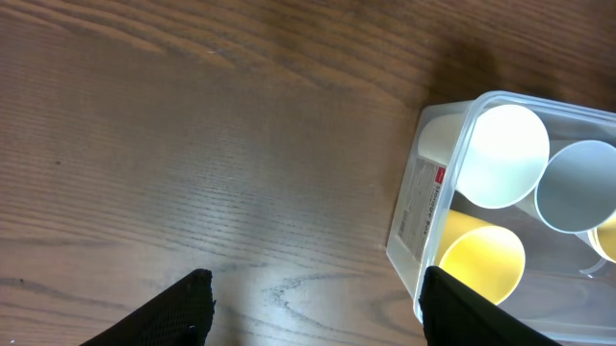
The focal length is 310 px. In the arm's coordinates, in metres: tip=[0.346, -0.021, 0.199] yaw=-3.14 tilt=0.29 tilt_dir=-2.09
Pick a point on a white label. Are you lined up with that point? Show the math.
White label: at (428, 171)
Spot straight below the gripper: (276, 165)
Error right in the picture ≈ 0.123 m
Error up in the picture ≈ 0.004 m
Picture right, in the arm's axes = (cos(yaw), sin(yaw)) = (cos(-3.14), sin(-3.14)) = (-1.000, -0.002)
Picture up, in the arm's axes = (-sin(yaw), cos(yaw)) = (0.002, -1.000)
Move = error right * picture right + error up * picture up = 0.123 * (-1.000, -0.002) + 0.004 * (0.002, -1.000) = (-0.123, -0.004) m
Goal = tip + move = (0.346, -0.021) + (-0.123, -0.004) = (0.223, -0.025) m
Length of the move = sqrt((-0.123)^2 + (-0.004)^2) = 0.123 m
Lined up (within 0.02 m)? 0.123 >= 0.02, so no
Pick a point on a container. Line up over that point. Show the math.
Container: at (561, 301)
Spot straight below the gripper: (276, 165)
Error right in the picture ≈ 0.350 m
Error up in the picture ≈ -0.175 m
Picture right, in the arm's axes = (cos(yaw), sin(yaw)) = (cos(-3.14), sin(-3.14)) = (-1.000, -0.002)
Picture up, in the arm's axes = (-sin(yaw), cos(yaw)) = (0.002, -1.000)
Move = error right * picture right + error up * picture up = 0.350 * (-1.000, -0.002) + (-0.175) * (0.002, -1.000) = (-0.350, 0.174) m
Goal = tip + move = (0.346, -0.021) + (-0.350, 0.174) = (-0.004, 0.153) m
Length of the move = sqrt((-0.350)^2 + 0.174^2) = 0.391 m
Lined up before the move (within 0.02 m)? 0.391 >= 0.02, so no
